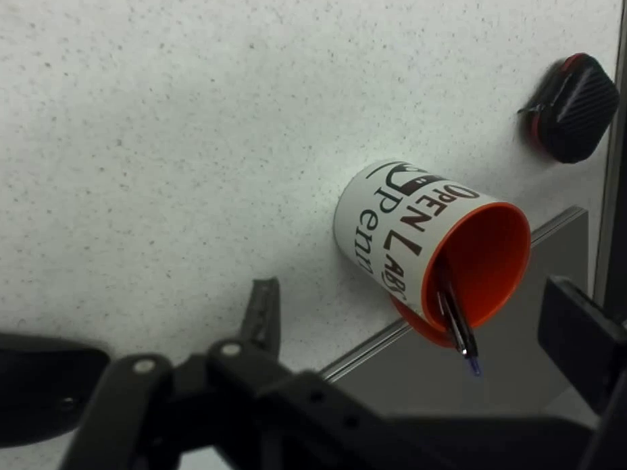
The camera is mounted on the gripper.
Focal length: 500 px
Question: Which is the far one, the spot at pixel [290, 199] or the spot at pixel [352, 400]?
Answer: spot at pixel [290, 199]

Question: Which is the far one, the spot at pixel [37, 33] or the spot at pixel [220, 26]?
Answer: spot at pixel [220, 26]

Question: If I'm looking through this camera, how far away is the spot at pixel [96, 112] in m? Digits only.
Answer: 0.252

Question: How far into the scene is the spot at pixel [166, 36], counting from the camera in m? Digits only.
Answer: 0.254

